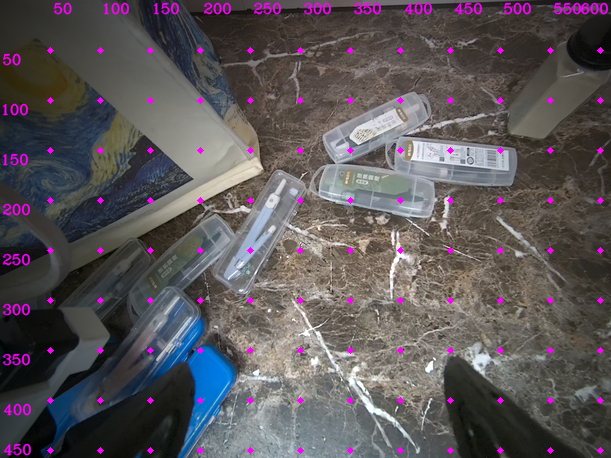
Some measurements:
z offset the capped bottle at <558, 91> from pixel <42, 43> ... 8.9cm.
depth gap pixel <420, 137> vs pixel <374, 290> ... 4.1cm.
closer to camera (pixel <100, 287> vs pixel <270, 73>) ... Pixel <100, 287>.
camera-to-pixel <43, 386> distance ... 16.1cm.
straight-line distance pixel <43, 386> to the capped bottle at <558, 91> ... 45.3cm.
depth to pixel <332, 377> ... 25.5cm.
